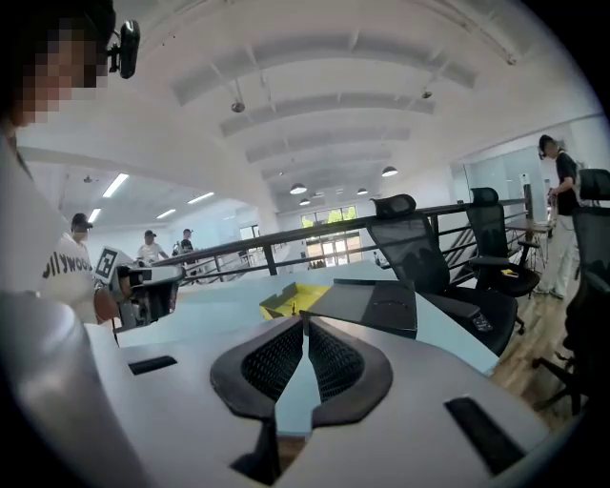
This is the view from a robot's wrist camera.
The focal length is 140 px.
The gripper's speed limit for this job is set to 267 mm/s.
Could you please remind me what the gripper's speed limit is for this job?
267 mm/s
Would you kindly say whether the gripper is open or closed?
The gripper looks mostly closed, with a narrow gap between its jaws.
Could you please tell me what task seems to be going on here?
Someone seems to be using the gripper for a tabletop handling task, though the exact goal isn't clear.
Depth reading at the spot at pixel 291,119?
The z-distance from the camera to the spot at pixel 291,119 is 9.5ft.
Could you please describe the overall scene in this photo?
This is a wide fisheye view of a bright, white-walled room with a curved ceiling, hanging lamps and a dark railing. A gripper reaches over a pale tabletop holding a yellow and black open container, with black mesh office chairs to the right. Several people wearing caps are around the room.
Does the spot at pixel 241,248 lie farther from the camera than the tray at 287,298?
Yes
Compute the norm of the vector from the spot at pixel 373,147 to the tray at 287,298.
distance from the spot at pixel 373,147 to the tray at 287,298 is roughly 18.7ft
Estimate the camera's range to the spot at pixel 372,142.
The spot at pixel 372,142 lies at roughly 12.9ft from the camera.
